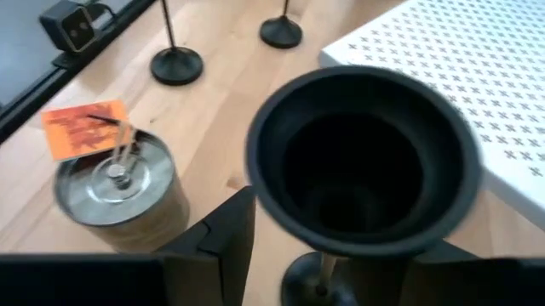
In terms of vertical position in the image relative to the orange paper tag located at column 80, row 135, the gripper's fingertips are further down.
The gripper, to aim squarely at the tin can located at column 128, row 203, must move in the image down.
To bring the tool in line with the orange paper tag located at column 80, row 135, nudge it left.
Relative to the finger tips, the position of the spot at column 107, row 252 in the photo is lower.
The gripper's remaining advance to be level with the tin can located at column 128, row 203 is 0.058 meters.
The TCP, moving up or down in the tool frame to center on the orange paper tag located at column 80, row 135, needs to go 0.001 meters up.
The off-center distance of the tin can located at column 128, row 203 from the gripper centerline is 0.103 meters left.
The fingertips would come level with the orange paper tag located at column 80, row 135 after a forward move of 0.081 meters.
